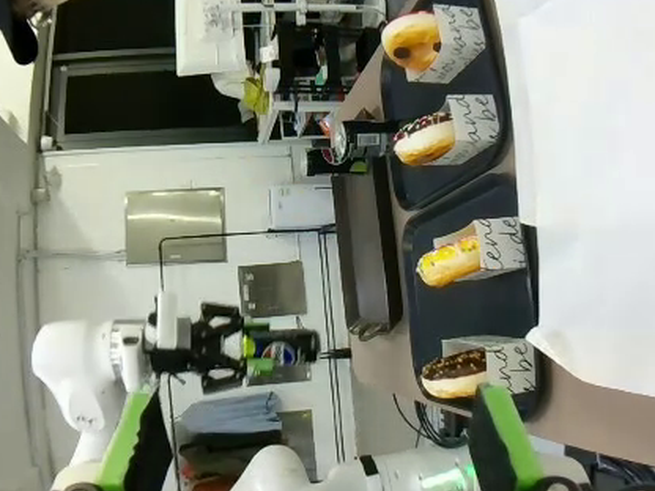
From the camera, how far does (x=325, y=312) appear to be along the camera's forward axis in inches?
147.37

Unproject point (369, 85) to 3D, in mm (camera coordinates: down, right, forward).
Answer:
(-285, 76, 990)

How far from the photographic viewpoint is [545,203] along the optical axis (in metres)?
0.46

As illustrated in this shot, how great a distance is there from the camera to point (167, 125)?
12.463ft

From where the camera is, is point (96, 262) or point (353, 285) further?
point (96, 262)

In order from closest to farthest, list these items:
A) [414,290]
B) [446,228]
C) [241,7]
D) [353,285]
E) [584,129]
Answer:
1. [584,129]
2. [446,228]
3. [414,290]
4. [353,285]
5. [241,7]

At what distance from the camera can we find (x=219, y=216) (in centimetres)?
380.4

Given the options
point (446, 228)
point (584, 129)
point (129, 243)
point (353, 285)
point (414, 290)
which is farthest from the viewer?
point (129, 243)

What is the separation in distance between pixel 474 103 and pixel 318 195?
3.24 meters

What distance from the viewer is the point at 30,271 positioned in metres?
3.35

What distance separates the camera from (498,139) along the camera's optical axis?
58.2 cm

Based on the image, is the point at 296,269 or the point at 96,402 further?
the point at 296,269

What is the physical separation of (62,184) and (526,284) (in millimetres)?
3644

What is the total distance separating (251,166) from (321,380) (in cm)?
151.8

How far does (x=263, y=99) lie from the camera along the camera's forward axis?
287.3 centimetres

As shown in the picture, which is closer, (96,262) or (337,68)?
(337,68)

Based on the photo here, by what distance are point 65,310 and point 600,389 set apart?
12.033 ft

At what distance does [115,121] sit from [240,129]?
2.892ft

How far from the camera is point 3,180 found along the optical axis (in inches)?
121.72

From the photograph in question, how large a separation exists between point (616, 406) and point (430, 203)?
0.41 m

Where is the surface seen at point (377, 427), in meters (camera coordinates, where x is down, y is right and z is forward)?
(1.126, 0.312, 3.406)

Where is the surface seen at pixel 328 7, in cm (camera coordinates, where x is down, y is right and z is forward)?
(-117.9, 1.1, 265.5)

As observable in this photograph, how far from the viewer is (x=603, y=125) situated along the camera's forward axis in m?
0.40
